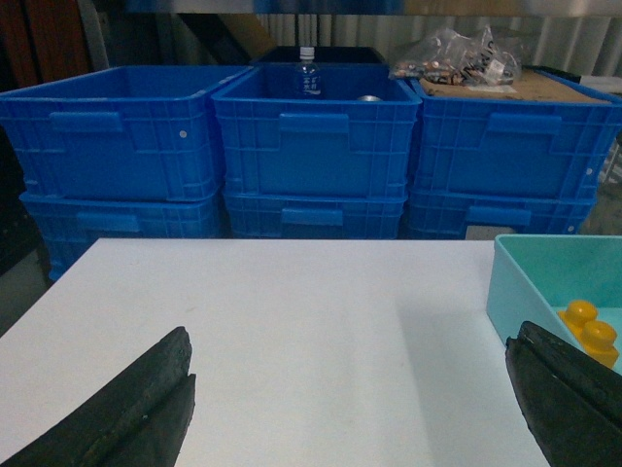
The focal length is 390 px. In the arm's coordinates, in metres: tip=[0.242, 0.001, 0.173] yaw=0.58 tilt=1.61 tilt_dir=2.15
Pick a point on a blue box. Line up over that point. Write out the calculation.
Blue box: at (526, 277)
Where the gripper would land: below the image
Error right in the image: about 0.189 m
Error up in the image: about 0.232 m
Image right, in the arm's axes = (cos(yaw), sin(yaw)) = (cos(0.58), sin(0.58)) = (0.836, 0.548)
Image up, in the arm's axes = (-sin(yaw), cos(yaw)) = (-0.548, 0.836)
Move = error right * image right + error up * image up = 0.189 * (0.836, 0.548) + 0.232 * (-0.548, 0.836) = (0.031, 0.298) m
Goal = tip + move = (0.242, 0.001) + (0.031, 0.298) = (0.273, 0.299) m
Distance to move = sqrt(0.031^2 + 0.298^2) = 0.300 m
Lined up before moving (within 0.02 m)? 0.300 >= 0.02, so no
